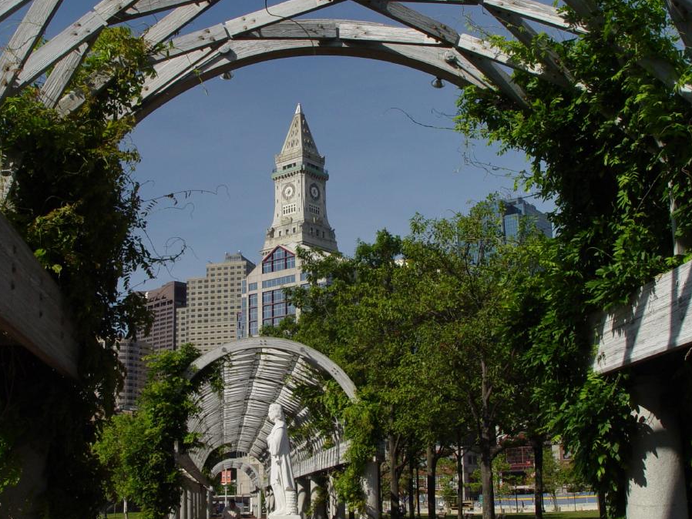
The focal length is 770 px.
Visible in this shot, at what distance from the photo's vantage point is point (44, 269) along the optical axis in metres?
5.99

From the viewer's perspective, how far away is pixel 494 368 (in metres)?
18.2

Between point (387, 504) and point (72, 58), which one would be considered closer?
point (72, 58)

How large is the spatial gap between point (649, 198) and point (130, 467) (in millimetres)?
12929

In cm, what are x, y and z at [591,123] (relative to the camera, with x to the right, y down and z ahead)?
(227, -126, 710)

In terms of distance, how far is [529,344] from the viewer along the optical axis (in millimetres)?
8188

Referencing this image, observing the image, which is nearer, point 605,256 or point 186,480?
point 605,256

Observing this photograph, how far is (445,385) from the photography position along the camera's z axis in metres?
18.4

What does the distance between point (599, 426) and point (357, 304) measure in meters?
19.5

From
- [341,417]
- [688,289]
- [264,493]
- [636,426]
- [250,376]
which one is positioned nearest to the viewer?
[688,289]

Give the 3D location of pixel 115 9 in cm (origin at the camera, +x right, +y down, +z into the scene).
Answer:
(-177, -193, 589)

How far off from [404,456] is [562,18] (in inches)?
1056

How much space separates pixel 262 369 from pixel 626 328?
15136 mm

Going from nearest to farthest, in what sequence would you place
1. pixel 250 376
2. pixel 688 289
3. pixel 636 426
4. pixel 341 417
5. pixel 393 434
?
pixel 688 289 → pixel 636 426 → pixel 341 417 → pixel 250 376 → pixel 393 434

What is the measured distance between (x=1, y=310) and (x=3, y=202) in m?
1.92

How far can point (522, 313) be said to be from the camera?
8.12 metres

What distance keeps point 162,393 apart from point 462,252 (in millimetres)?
8268

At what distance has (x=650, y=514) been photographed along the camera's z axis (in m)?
6.75

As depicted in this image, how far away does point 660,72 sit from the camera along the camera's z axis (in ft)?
19.2

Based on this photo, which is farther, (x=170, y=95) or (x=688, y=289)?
(x=170, y=95)

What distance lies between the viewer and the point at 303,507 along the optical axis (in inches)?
1176

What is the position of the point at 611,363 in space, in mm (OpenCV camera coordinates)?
(2360, 928, 6838)

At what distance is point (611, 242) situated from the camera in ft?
23.8
